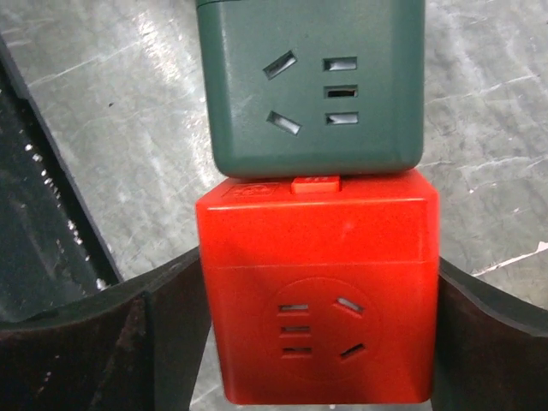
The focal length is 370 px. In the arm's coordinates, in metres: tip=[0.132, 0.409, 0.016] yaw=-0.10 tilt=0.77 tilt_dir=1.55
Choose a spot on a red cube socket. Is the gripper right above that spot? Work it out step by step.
Red cube socket: pixel (318, 243)
Spot straight below the gripper: (312, 250)
Gap right in the image ≈ 0.009 m
Gap up in the image ≈ 0.016 m
Image right, in the arm's axes = (cos(yaw), sin(yaw)) = (cos(-0.10), sin(-0.10)) = (0.995, -0.100)
Image up, in the arm's axes = (-sin(yaw), cos(yaw)) = (0.100, 0.995)
Move = gap right · image right + gap up · image up = 0.009 · (0.995, -0.100) + 0.016 · (0.100, 0.995) = (0.011, 0.015) m
Target = tip + move = (0.132, 0.409) + (0.011, 0.015) = (0.143, 0.424) m
Length of the move = √(0.011² + 0.015²) = 0.019 m
Lined up (within 0.02 m)? 0.019 < 0.02, so yes
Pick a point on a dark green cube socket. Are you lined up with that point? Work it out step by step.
Dark green cube socket: pixel (313, 62)
Spot straight below the gripper: (312, 250)
Gap right in the image ≈ 0.008 m
Gap up in the image ≈ 0.058 m
Image right, in the arm's axes = (cos(yaw), sin(yaw)) = (cos(-0.10), sin(-0.10)) = (0.995, -0.100)
Image up, in the arm's axes = (-sin(yaw), cos(yaw)) = (0.100, 0.995)
Move = gap right · image right + gap up · image up = 0.008 · (0.995, -0.100) + 0.058 · (0.100, 0.995) = (0.014, 0.057) m
Target = tip + move = (0.132, 0.409) + (0.014, 0.057) = (0.146, 0.466) m
Length of the move = √(0.014² + 0.057²) = 0.059 m
Lined up (within 0.02 m)? 0.059 ≥ 0.02, so no
